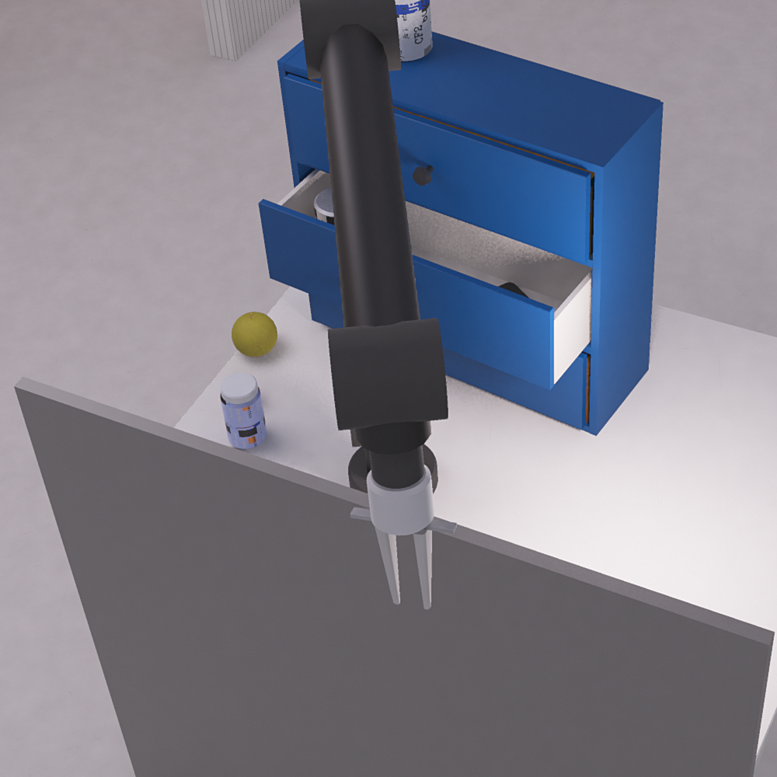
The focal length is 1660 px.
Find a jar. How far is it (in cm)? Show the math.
Location: (243, 410)
Edges: (224, 414), (263, 407)
Size in the image = sqrt((263 - 224)^2 + (414 - 407)^2) = 40 px
Real size ≈ 5.9 cm
Depth = focal length * real size / size in the image = 1660 * 5.9 / 40 = 244.8 cm
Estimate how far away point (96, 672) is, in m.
2.998
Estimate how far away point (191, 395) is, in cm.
350.3
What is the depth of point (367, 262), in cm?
167.0
